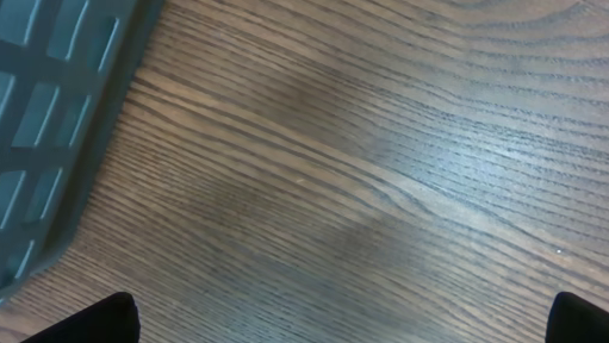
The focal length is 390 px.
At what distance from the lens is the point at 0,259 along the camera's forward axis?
0.552 ft

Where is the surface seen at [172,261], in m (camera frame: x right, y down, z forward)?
(-0.076, 0.052, 0.229)

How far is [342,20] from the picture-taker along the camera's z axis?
0.21 meters

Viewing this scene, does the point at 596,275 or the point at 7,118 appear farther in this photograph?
the point at 596,275

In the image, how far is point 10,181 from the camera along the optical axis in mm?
156

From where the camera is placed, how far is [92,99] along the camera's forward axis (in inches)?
7.33

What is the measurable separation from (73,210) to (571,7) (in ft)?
0.95

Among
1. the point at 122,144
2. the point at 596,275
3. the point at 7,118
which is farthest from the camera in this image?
the point at 122,144

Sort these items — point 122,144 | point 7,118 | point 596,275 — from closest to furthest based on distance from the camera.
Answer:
point 7,118
point 596,275
point 122,144

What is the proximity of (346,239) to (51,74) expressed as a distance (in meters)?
0.15

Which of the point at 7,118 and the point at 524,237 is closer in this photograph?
the point at 7,118

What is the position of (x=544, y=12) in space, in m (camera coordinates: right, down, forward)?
(0.129, -0.086, 0.198)

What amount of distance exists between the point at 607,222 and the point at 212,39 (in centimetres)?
24.0

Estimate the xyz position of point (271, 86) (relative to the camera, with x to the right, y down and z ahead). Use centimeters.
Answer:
(-1.8, -4.8, 22.1)

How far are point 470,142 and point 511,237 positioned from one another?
57 mm

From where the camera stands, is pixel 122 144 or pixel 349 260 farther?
pixel 122 144

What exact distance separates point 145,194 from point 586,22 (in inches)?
10.35

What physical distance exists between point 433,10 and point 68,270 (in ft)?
0.85

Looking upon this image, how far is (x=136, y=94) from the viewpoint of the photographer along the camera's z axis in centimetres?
23.3

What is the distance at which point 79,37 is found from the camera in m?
0.16

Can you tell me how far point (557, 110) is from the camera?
19.7 cm

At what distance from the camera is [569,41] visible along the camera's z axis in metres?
0.20

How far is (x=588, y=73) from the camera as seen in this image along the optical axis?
195 mm
